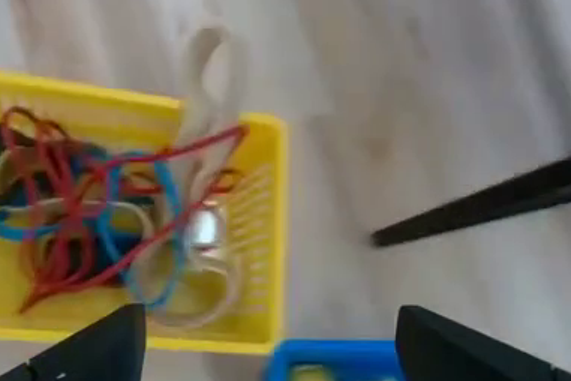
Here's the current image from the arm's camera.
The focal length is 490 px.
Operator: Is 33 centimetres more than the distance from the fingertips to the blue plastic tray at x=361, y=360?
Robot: yes
